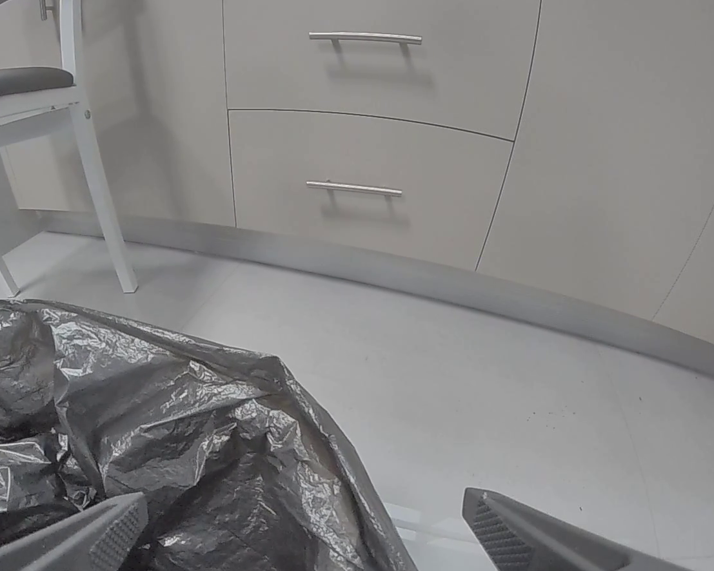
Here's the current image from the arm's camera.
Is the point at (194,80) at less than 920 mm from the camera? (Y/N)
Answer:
Y.
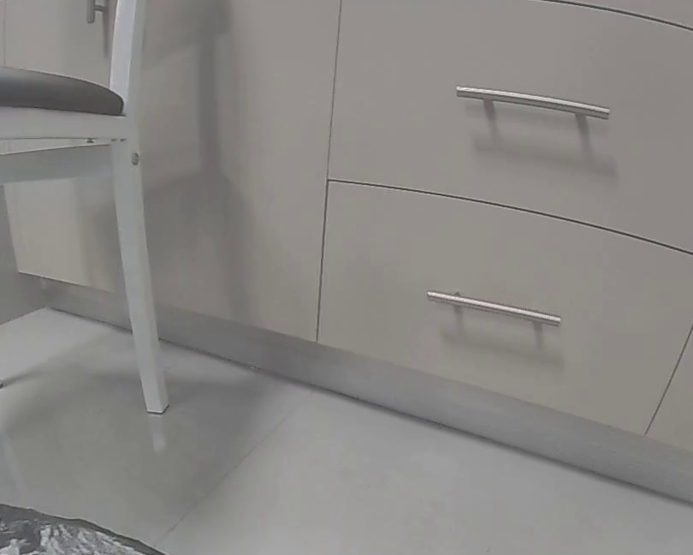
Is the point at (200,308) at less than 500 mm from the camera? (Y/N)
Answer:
N.
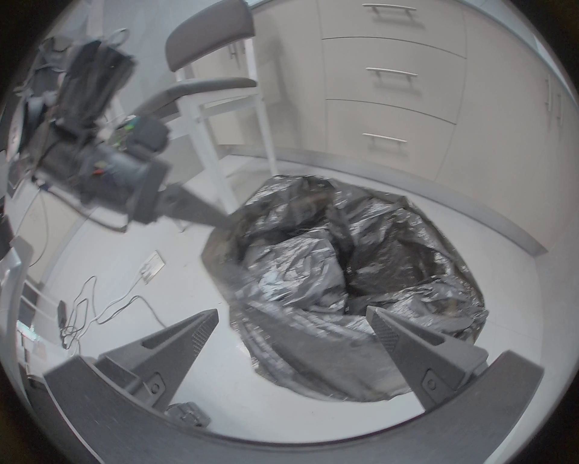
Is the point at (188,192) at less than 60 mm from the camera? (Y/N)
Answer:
N.
